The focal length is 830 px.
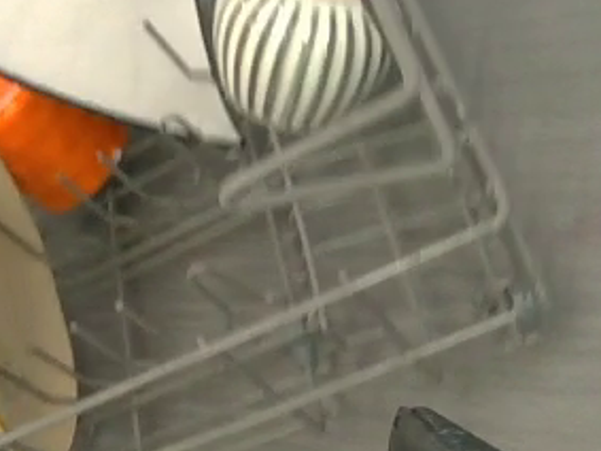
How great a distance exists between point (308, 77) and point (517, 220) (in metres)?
0.140

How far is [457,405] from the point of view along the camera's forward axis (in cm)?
43.5

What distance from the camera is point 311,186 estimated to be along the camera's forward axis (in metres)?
0.513

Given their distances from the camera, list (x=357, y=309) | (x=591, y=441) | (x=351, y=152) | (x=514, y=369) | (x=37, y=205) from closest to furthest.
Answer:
(x=591, y=441)
(x=514, y=369)
(x=357, y=309)
(x=351, y=152)
(x=37, y=205)

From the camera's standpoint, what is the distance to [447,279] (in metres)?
0.467

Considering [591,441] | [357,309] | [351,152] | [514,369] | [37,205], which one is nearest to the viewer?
[591,441]

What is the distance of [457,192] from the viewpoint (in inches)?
18.93

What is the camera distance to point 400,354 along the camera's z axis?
460 mm

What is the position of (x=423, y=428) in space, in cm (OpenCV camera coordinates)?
(2.0, 3.3, 13.4)

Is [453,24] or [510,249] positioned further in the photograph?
[453,24]

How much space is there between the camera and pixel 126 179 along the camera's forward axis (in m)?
0.545

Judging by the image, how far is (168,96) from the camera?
19.55 inches

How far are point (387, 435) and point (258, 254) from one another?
0.139 metres

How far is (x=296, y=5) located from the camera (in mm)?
416

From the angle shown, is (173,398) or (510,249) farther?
(173,398)

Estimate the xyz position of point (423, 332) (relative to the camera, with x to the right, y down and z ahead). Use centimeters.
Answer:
(6.6, 5.9, 46.0)

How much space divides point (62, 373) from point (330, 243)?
0.177 meters

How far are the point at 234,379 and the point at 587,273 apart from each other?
200 millimetres

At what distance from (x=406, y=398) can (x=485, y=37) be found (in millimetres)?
228

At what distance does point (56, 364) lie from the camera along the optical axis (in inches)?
18.66

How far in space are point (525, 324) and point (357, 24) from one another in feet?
0.562

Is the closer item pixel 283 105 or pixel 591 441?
pixel 591 441

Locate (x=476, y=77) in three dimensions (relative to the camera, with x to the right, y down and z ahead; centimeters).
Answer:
(10.2, -8.5, 52.4)
